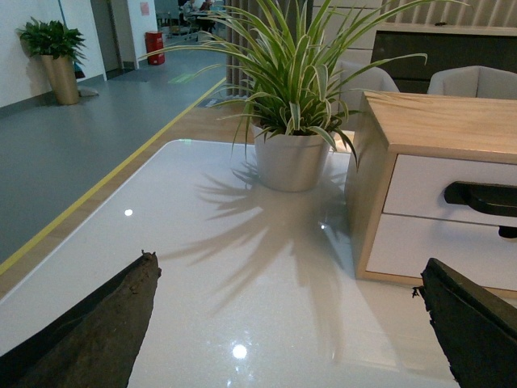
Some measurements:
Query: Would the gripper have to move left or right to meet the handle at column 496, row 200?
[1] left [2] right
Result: [2] right
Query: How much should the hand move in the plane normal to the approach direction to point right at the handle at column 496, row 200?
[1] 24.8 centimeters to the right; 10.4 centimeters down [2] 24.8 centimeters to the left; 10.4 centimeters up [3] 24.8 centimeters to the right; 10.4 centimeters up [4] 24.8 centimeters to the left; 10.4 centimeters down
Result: [1] 24.8 centimeters to the right; 10.4 centimeters down
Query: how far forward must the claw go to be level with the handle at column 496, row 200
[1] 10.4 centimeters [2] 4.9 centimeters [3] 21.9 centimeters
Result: [3] 21.9 centimeters
